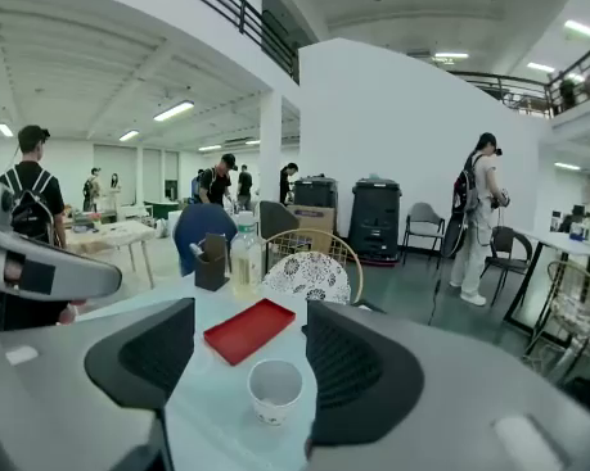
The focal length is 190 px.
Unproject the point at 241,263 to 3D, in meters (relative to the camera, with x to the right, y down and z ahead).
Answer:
(-0.140, 0.077, 0.499)

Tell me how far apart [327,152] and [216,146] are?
380.9 centimetres

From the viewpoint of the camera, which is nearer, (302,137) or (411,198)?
(411,198)

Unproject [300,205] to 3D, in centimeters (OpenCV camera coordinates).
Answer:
(7.1, -37.9, 251.1)

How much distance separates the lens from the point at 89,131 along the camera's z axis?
2.810m

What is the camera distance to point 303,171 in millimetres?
3219

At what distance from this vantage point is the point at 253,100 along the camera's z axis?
291.9 centimetres

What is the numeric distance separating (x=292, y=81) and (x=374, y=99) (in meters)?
1.379

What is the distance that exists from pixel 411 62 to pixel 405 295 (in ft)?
10.519

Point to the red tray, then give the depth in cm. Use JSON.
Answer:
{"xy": [246, 334], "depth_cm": 39.7}

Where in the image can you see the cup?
(275,386)

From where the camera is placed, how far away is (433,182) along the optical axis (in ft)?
8.222

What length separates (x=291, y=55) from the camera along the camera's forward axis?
282.7 cm

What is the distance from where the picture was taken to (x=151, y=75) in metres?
1.457

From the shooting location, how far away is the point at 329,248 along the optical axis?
2.488 metres

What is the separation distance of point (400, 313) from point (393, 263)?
1.002 m

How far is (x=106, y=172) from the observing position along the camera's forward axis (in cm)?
367.1

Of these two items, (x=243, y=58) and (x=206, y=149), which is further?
(x=206, y=149)

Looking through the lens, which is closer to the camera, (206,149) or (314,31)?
(314,31)
